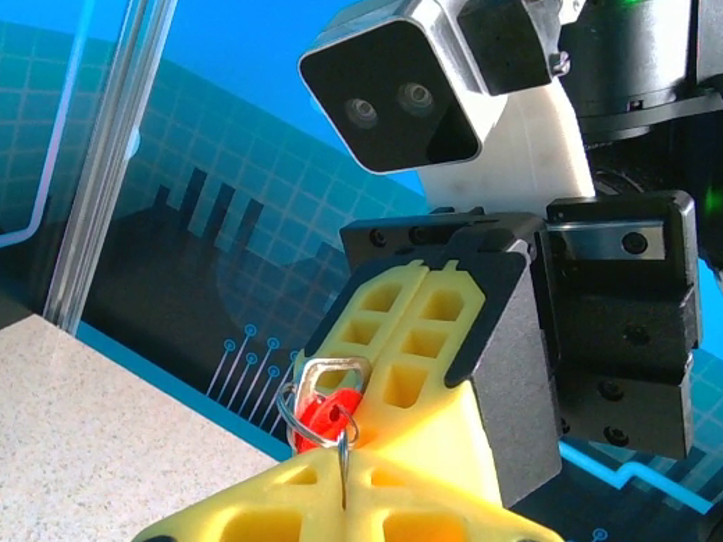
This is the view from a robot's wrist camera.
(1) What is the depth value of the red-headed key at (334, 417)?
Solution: Approx. 114 millimeters
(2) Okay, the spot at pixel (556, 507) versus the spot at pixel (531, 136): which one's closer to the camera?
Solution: The spot at pixel (531, 136)
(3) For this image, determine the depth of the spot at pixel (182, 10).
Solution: Approx. 642 millimeters
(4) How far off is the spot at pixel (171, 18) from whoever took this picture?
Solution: Approx. 644 millimeters
